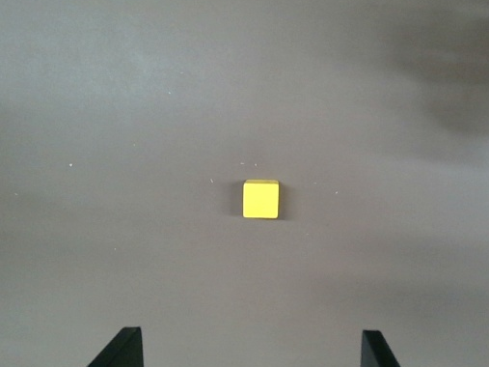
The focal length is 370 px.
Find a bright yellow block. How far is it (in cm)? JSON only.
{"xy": [261, 192], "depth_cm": 52.9}
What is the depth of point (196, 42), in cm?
53.9
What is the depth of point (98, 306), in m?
0.616
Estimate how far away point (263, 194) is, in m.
0.530
